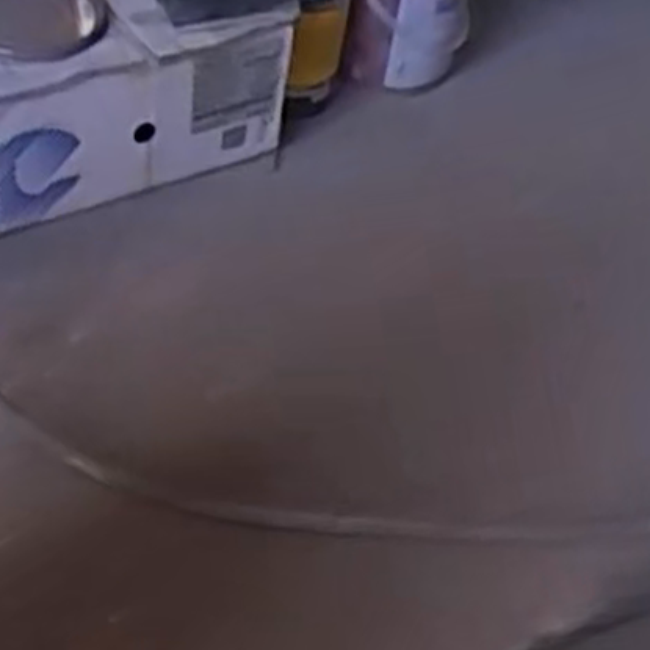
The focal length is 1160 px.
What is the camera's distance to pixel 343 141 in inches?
51.53

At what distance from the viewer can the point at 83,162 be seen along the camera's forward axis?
112.6 centimetres

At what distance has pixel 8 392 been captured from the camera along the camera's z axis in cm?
101.6

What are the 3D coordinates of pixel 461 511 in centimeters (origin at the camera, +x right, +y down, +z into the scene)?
(11.5, 15.7, 97.8)

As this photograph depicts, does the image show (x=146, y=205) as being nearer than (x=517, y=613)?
No

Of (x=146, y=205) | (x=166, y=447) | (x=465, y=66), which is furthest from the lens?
(x=465, y=66)

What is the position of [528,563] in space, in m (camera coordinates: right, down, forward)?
(0.168, 0.197, 0.960)

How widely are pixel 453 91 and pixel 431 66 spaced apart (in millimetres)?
40

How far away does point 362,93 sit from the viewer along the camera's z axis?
4.430 feet

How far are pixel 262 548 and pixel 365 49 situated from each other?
0.626 meters

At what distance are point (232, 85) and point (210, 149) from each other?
79 millimetres

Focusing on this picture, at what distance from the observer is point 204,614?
892 mm

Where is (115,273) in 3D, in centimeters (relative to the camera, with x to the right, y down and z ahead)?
(-21.0, -5.2, 115.2)

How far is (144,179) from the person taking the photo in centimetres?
119.7

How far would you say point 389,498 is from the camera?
0.975 metres

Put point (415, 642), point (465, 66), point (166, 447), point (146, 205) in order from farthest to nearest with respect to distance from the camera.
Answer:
point (465, 66)
point (146, 205)
point (166, 447)
point (415, 642)

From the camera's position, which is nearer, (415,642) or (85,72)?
(415,642)

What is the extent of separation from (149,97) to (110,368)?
0.265 metres

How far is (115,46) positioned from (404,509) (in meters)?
0.500

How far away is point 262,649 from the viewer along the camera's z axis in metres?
0.878

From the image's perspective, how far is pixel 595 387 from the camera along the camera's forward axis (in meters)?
1.070

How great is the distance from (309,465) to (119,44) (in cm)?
42.9

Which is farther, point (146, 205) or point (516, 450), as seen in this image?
point (146, 205)
